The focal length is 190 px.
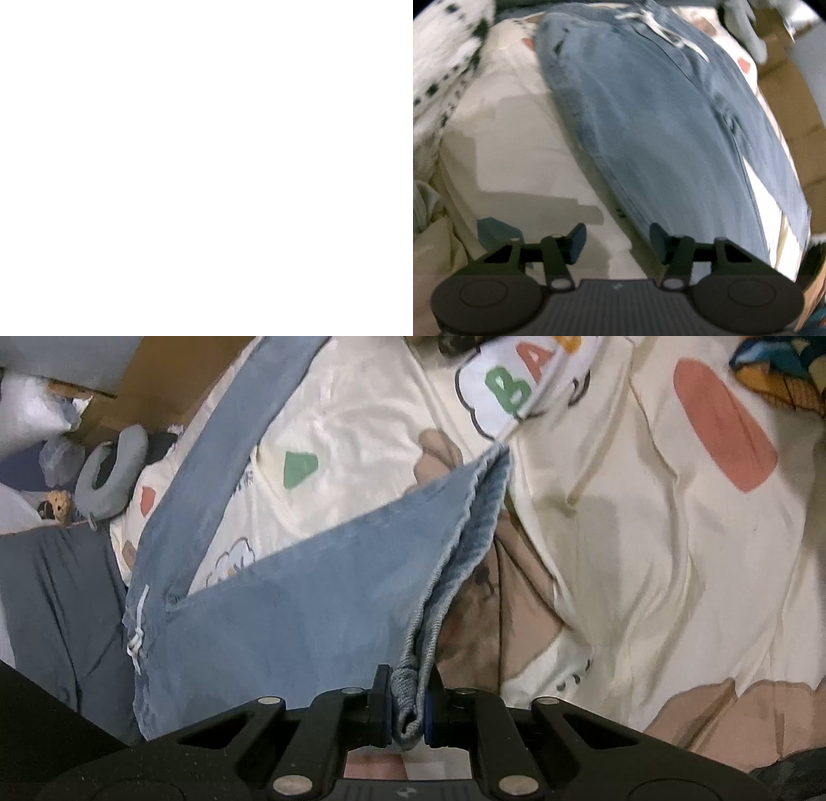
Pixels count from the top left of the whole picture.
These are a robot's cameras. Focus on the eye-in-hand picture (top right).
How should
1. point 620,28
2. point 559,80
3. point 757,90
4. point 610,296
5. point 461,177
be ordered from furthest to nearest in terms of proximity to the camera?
point 757,90
point 620,28
point 559,80
point 461,177
point 610,296

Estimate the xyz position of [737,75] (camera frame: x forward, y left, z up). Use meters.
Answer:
(0.381, -0.326, 0.287)

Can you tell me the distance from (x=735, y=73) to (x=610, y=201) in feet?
1.585

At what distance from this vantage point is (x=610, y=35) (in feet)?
0.848

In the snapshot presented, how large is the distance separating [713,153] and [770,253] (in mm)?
307

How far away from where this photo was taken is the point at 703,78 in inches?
11.98

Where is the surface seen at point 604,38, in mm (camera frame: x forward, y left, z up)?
(251, 19, 235)

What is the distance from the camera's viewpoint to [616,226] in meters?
0.208

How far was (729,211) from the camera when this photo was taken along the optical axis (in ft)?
0.876

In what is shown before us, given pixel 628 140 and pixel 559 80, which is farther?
pixel 628 140

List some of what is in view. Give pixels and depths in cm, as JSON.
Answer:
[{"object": "white drawstring", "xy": [660, 28], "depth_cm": 28.9}, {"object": "cream printed bed sheet", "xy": [516, 155], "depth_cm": 18.0}]

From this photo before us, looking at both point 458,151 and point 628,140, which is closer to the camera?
point 458,151

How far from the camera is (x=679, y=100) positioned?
27.6 cm

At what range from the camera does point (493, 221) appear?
0.152 metres

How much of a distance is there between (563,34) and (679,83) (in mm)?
202

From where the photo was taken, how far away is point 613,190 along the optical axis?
0.198 m

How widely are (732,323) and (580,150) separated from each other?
203mm

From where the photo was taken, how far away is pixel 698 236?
0.236 meters
